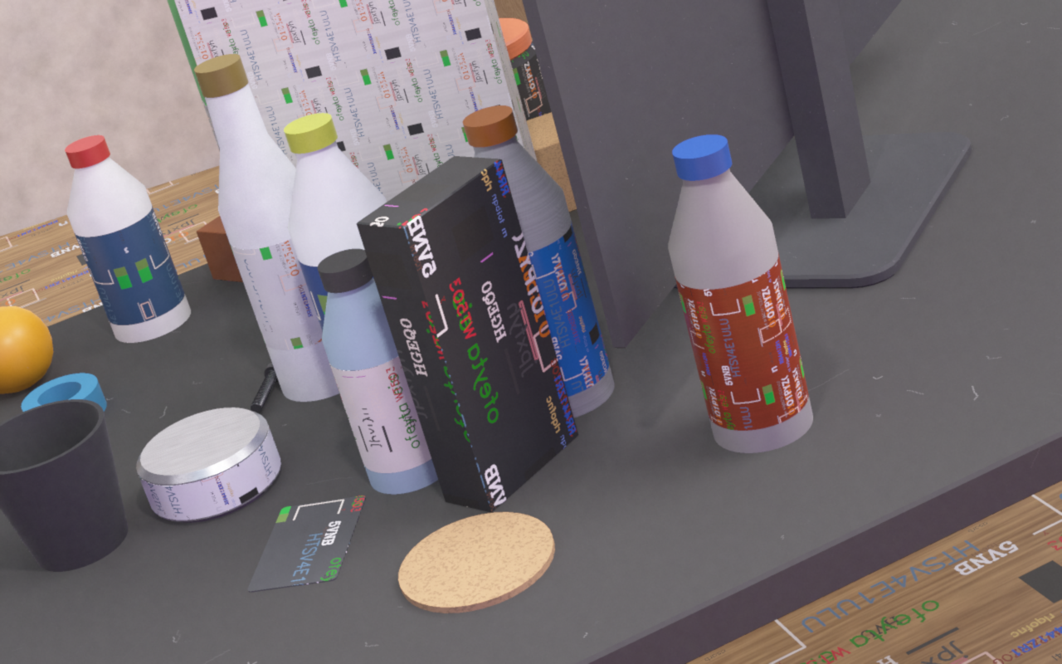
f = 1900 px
**Question:** 0.031 m: is the bottle located at (735, 305) wider than that?
**Answer:** yes

**Question:** how far away is the bolt located at (265, 388) from the camera in this shot
[m]
**Answer:** 1.281

**Question:** How distant is the bolt located at (265, 388) from the bottle located at (735, 305) in m?
**Answer:** 0.388

**Question:** Let me know the depth of the bottle located at (735, 305). [m]
**Answer:** 1.028

**Question:** The bottle located at (735, 305): how long in m?
**Answer:** 0.183

